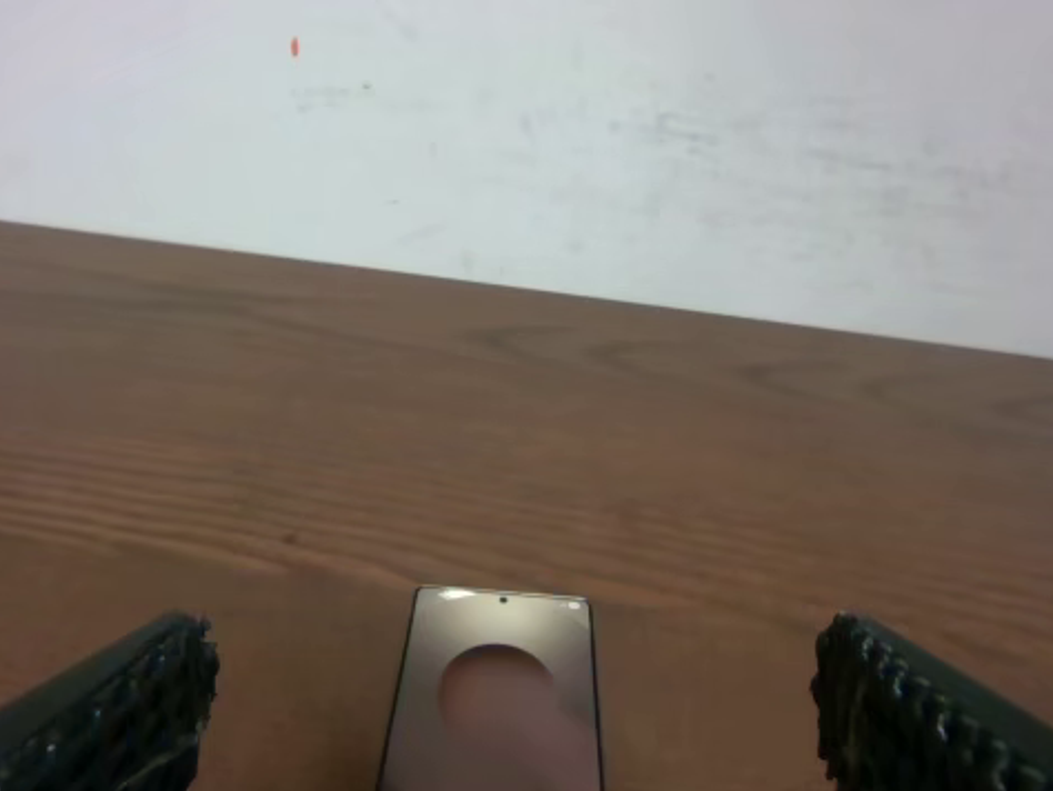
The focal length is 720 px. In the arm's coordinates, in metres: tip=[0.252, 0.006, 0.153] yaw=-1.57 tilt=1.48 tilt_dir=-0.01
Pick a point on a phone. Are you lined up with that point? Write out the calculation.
Phone: pixel (498, 701)
Where the gripper would land if lowered vertically: below the image
Offset right in the image ≈ 0.011 m
Offset up in the image ≈ 0.112 m
Image right, in the arm's axes = (cos(yaw), sin(yaw)) = (cos(-1.57), sin(-1.57)) = (0.001, -1.000)
Image up, in the arm's axes = (-sin(yaw), cos(yaw)) = (1.000, 0.001)
Move = offset right × image right + offset up × image up = 0.011 × (0.001, -1.000) + 0.112 × (1.000, 0.001) = (0.112, -0.011) m
New position = tip + move = (0.252, 0.006) + (0.112, -0.011) = (0.364, -0.005) m
Length of the move = √(0.112² + (-0.011)²) = 0.113 m
Lined up (within 0.02 m)? 0.113 ≥ 0.02, so no
